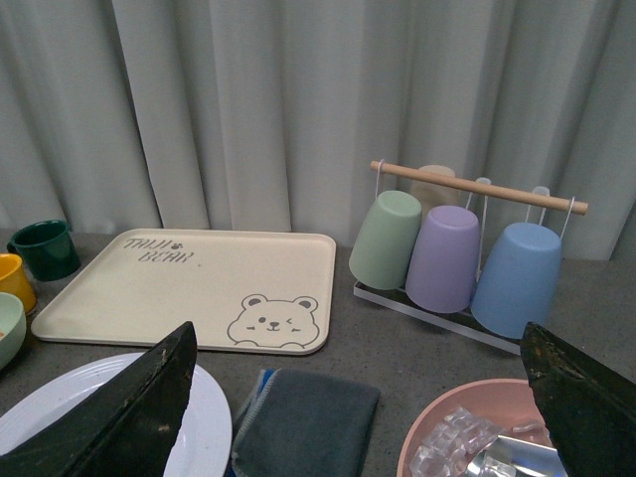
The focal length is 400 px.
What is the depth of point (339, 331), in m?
0.504
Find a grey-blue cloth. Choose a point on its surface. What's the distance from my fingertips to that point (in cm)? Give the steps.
Where the fingertips would meet: pixel (349, 332), depth ≈ 10.0 cm
Grey-blue cloth: pixel (303, 422), depth ≈ 37.1 cm
Ahead = object depth − fingertip depth = 37.1 − 10.0 = 27.1 cm
Right of the fingertips ≈ -2.2 cm
Down from the fingertips ≈ 14.7 cm
Total distance = √(ahead² + right² + down²) = √(27.1² + (-2.2)² + 14.7²) = 30.9 cm
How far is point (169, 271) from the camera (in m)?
0.617
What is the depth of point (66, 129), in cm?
63.5
